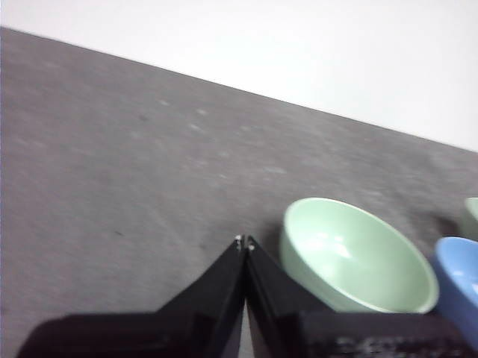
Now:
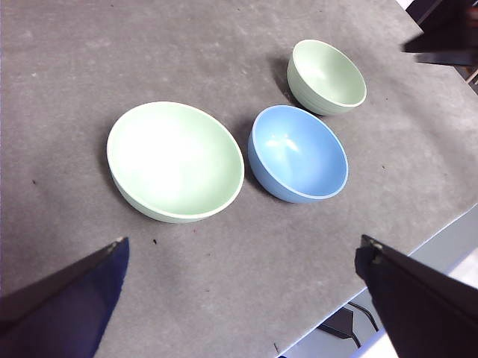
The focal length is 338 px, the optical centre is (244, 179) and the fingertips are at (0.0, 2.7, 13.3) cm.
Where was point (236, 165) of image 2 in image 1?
[422, 280]
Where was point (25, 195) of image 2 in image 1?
[193, 254]
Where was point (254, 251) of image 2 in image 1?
out of view
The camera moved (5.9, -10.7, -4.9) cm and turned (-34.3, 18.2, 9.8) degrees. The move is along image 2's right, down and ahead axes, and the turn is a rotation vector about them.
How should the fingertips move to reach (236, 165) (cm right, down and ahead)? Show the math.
Same point in image 1: (422, 280)
Lens distortion: small
Corrected for the turn = (422, 280) rotated by (34.3, -18.2, -9.8) degrees = (298, 50)
Disparity in y = 50 - 165 = -115 px
Pixels from centre = 50 - 179 = -129 px
Depth = (focal length * move down - pixels from centre * move ahead) / disparity = (338 * (-10.7) - (-129) * (-4.9)) / (-115) = (-3616.6 - 632.1) / (-115) = -4248.7 / (-115) = 36.9 cm
Right of the camera = (x - centre x) * depth / focal length = (236 - 244) * 36.9 / 338 = -0.9 cm
Down from the camera = (y - centre y) * depth / focal length = (165 - 179) * 36.9 / 338 = -1.5 cm
Offset = (right, down, depth) - fingertips = (-0.9, -1.5, 36.9) - (0.0, 2.7, 13.3) = (-0.9, -4.2, 23.6) cm
Between the fingers? no
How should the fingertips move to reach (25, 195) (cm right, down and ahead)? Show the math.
Same point in image 1: (193, 254)
Lens distortion: small
Corrected for the turn = (193, 254) rotated by (34.3, -18.2, -9.8) degrees = (62, 60)
Disparity in y = 60 - 195 = -135 px
Pixels from centre = 60 - 179 = -119 px
Depth = (focal length * move down - pixels from centre * move ahead) / disparity = (338 * (-10.7) - (-119) * (-4.9)) / (-135) = (-3616.6 - 583.1) / (-135) = -4199.7 / (-135) = 31.1 cm
Right of the camera: about -20.0 cm
Down from the camera: about 1.5 cm
Offset = (right, down, depth) - fingertips = (-20.0, 1.5, 31.1) - (0.0, 2.7, 13.3) = (-20.0, -1.2, 17.8) cm
Between the fingers? no
